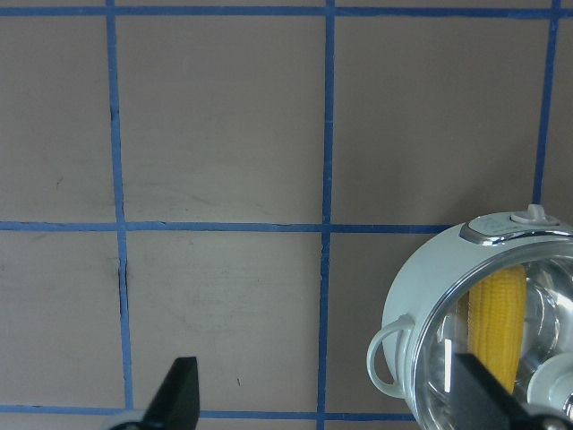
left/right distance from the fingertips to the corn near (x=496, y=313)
7.3 in to the right
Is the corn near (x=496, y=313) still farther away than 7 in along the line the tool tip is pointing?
Yes
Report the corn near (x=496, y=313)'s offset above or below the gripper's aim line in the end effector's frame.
2.4 in down
